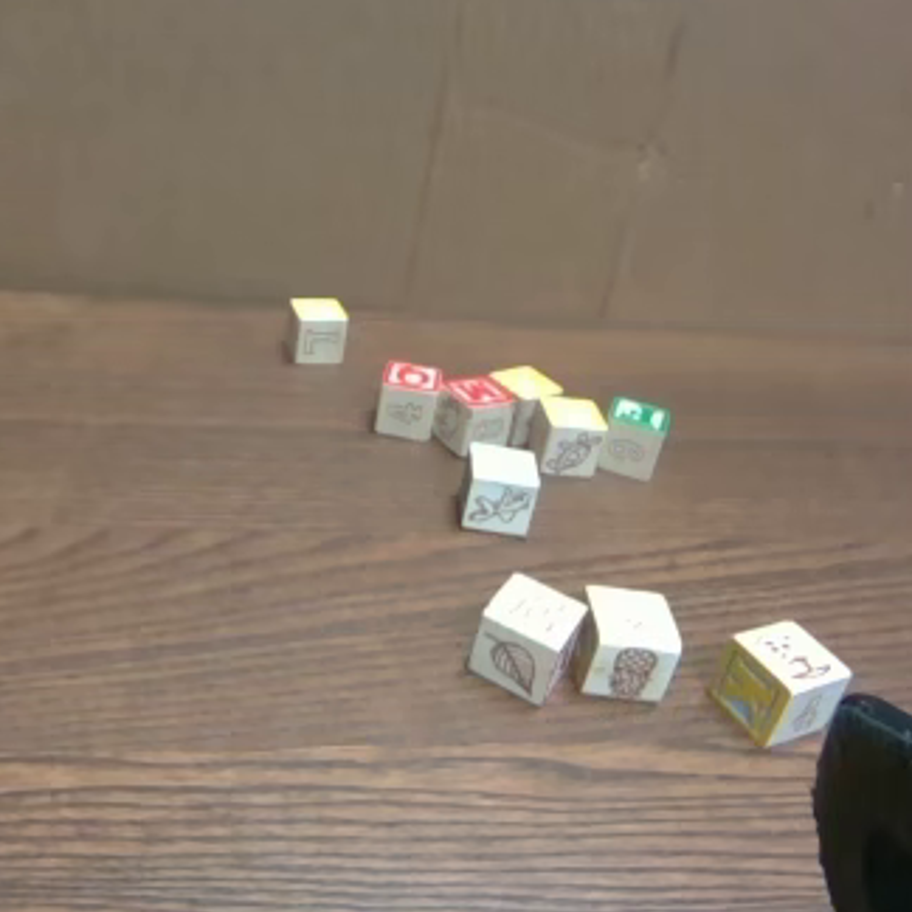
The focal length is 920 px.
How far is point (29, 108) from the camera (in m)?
0.55
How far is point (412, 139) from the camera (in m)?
0.58
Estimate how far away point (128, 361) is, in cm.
53.4
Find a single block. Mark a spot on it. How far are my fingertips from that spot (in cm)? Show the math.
Where the fingertips would meet: at (314, 746), depth ≈ 9.5 cm
Single block: at (505, 488), depth ≈ 41.0 cm
Forward = object depth - fingertip depth = 41.0 - 9.5 = 31.5 cm
Right of the fingertips ≈ 8.2 cm
Down from the fingertips ≈ -0.4 cm
Straight-line distance = √(forward² + right² + down²) = √(31.5² + 8.2² + (-0.4)²) = 32.6 cm
